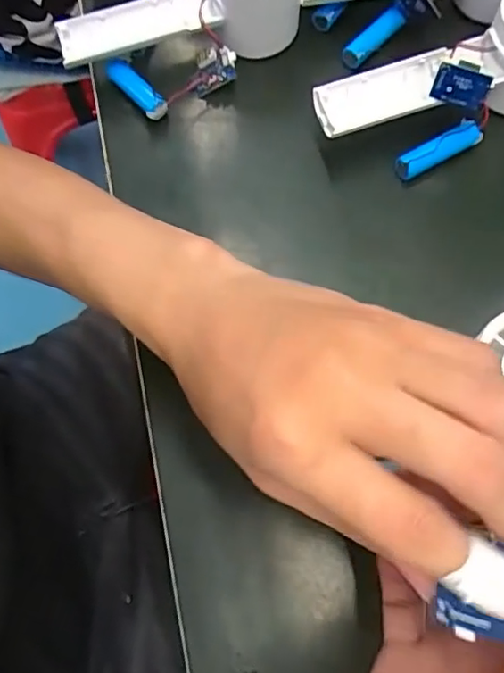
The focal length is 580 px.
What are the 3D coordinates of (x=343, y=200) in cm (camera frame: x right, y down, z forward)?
(5.9, -8.9, 38.2)

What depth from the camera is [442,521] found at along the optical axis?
6.37 inches

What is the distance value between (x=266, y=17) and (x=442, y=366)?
29.0cm

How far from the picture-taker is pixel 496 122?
36.5 centimetres

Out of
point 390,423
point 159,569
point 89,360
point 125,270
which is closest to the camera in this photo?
point 390,423

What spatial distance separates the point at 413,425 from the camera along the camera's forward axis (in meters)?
0.155

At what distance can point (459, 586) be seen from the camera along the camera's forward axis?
16.3cm

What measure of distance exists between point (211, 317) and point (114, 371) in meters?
0.333

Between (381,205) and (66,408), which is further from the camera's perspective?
(66,408)

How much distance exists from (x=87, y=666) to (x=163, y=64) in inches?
17.08

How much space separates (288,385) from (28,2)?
709 millimetres

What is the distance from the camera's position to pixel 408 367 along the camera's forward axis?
16.4 centimetres

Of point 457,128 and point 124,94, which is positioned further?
point 124,94

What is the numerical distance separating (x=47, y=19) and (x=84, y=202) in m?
0.565

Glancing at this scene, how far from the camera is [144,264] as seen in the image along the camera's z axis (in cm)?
23.6

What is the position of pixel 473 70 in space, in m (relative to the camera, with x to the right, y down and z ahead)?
(0.118, -0.143, 0.317)

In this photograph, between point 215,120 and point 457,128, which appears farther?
point 215,120

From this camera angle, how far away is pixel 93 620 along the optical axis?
0.426 meters

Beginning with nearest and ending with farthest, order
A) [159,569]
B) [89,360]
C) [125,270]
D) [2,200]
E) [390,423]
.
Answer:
[390,423] → [125,270] → [2,200] → [159,569] → [89,360]

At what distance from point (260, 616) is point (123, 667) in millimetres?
211

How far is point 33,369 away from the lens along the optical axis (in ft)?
1.657

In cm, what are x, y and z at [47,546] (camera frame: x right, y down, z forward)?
(-15.0, 15.3, 41.7)

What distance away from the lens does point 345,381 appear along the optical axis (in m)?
0.162
